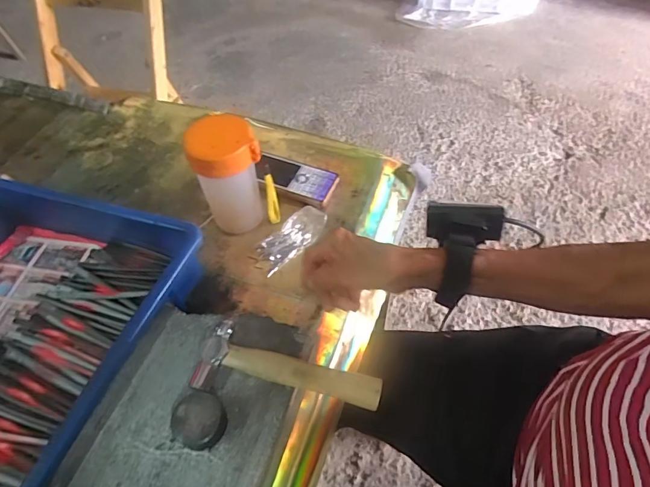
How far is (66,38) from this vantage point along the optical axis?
1.772 metres

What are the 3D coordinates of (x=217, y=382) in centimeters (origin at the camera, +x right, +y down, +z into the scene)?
(-9.0, 11.6, 35.3)

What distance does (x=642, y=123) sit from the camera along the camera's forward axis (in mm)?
1413

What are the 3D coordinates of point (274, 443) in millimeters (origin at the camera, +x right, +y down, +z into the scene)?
(-39, 154, 326)

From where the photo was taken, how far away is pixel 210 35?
1.866 meters

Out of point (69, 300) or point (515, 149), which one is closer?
point (69, 300)

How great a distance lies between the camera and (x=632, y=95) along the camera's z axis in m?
1.513

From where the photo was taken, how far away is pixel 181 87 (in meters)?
1.654

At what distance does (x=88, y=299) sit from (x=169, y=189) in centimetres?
20.4

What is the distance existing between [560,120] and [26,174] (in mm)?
1535

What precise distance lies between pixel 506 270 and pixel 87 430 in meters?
0.361

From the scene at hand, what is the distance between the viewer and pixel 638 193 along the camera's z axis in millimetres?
1230

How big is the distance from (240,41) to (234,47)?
0.040 m

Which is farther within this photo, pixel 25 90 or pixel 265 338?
pixel 25 90

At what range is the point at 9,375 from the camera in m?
0.368

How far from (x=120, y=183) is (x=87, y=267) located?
0.595ft

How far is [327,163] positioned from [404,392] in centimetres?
31.5

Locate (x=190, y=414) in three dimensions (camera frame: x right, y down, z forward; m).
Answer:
(-0.101, 0.129, 0.318)

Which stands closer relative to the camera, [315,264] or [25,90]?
[315,264]

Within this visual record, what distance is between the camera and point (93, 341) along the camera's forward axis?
15.69 inches

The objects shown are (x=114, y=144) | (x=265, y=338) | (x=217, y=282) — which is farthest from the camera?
(x=114, y=144)

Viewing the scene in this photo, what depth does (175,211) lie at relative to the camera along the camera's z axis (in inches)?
21.72

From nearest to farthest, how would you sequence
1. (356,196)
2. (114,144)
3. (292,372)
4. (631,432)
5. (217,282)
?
(631,432) < (292,372) < (217,282) < (356,196) < (114,144)
